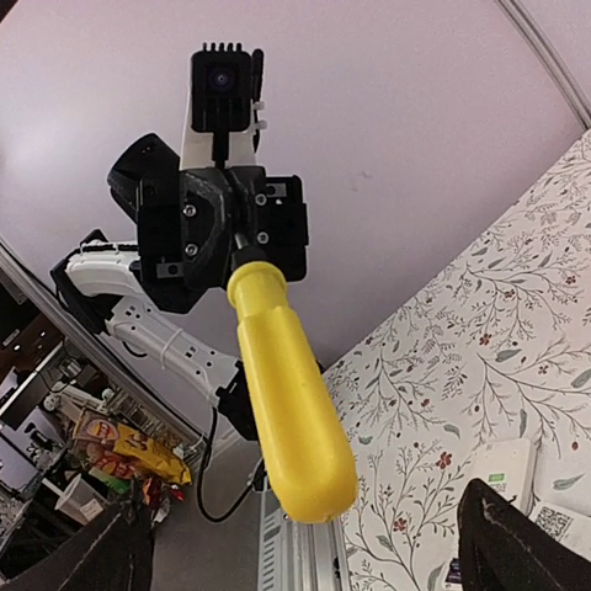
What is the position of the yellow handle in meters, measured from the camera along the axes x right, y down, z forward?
[-0.004, 0.019, 0.087]

